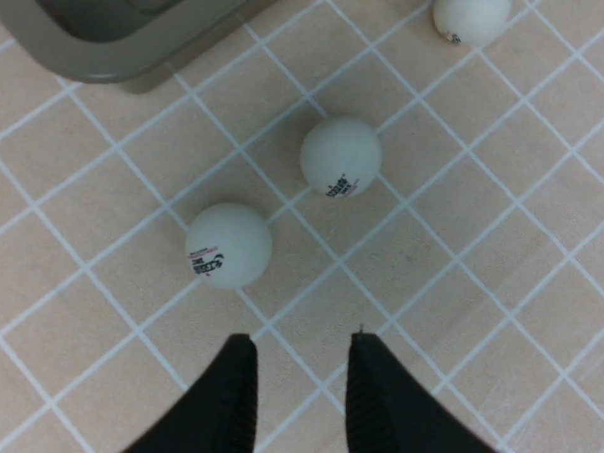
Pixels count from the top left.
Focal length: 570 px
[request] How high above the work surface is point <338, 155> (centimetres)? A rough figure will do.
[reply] It's 4 cm up.
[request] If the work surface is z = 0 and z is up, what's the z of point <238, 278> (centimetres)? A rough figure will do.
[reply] It's 3 cm up.
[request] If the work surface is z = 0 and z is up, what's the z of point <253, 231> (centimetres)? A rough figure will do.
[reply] Its height is 3 cm.
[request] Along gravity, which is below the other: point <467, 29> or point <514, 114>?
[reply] Point <514, 114> is lower.
